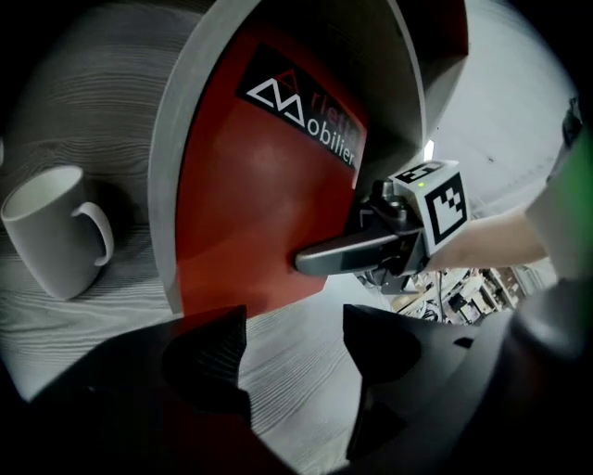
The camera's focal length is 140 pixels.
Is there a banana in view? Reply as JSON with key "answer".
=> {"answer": "no"}
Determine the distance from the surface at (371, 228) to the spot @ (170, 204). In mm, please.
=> 147 mm.
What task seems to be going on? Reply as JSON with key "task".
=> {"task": "opening or closing a red panel with a gripper"}
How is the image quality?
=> Slightly blurry, with fisheye distortion and dark corners
